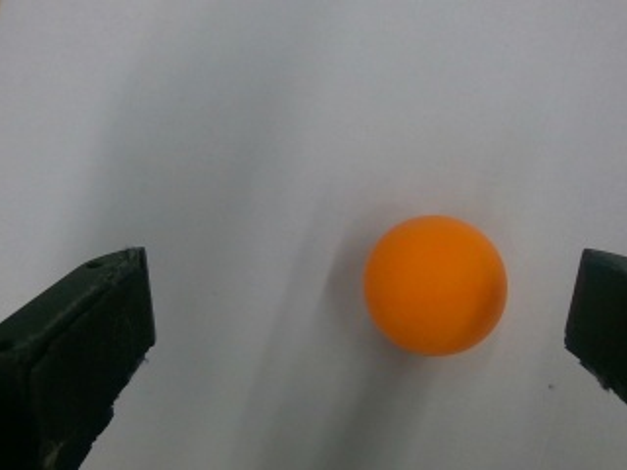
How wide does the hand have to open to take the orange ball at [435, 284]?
3.9 cm
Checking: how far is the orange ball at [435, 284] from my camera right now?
11.1 cm
